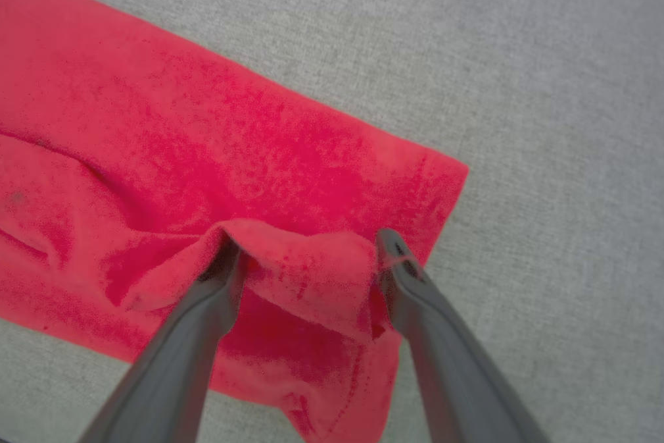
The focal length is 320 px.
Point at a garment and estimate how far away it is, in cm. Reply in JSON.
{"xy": [94, 146], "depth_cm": 13.5}
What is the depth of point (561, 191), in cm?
14.3
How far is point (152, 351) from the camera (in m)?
0.066
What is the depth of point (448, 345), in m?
0.069
